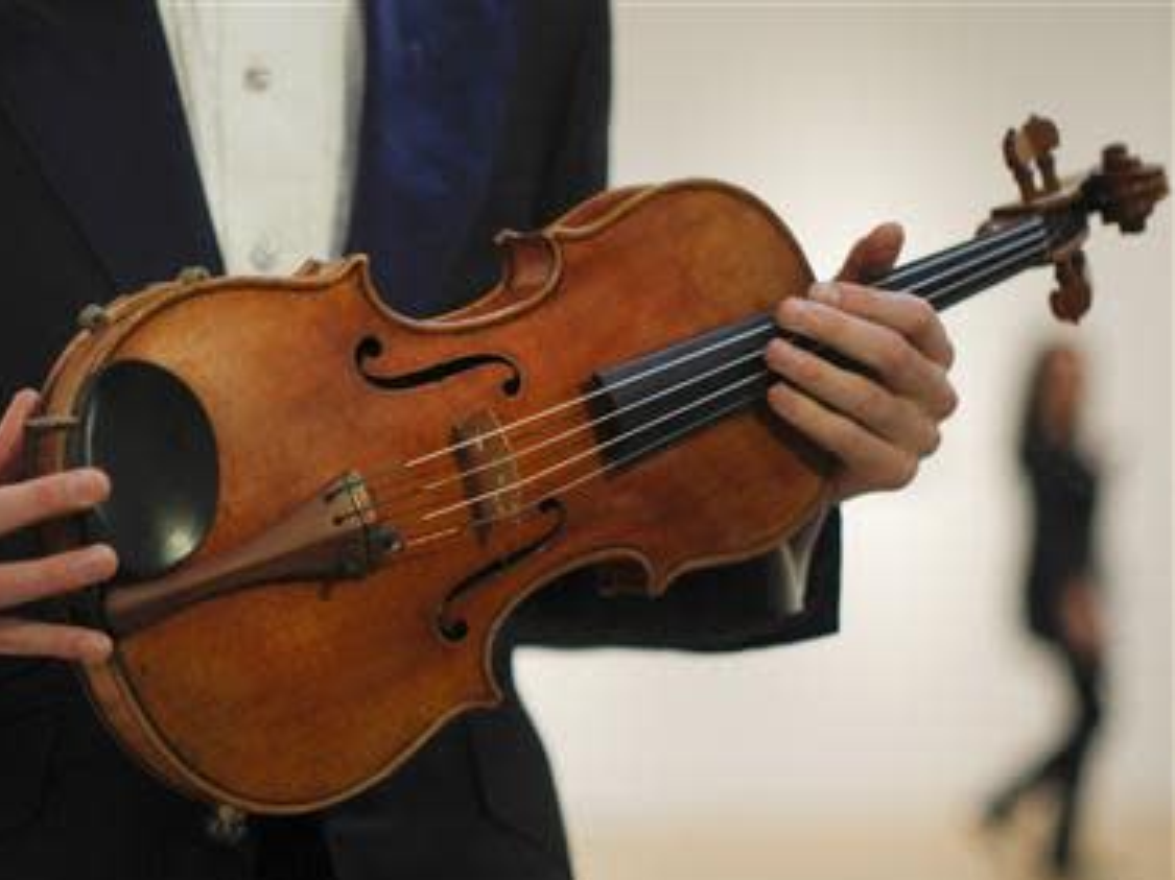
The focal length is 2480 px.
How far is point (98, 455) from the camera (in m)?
1.153
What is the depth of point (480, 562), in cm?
130.7
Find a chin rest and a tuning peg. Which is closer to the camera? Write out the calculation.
Chin rest: at (148, 465), depth ≈ 116.9 cm
Tuning peg: at (1032, 155), depth ≈ 167.1 cm
Compare the depths: 116.9 < 167.1
Closer to the camera: chin rest
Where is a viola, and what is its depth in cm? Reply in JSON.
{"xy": [452, 458], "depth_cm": 129.3}
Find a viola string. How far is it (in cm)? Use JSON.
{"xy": [628, 433], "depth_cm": 136.6}
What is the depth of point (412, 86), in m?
1.453
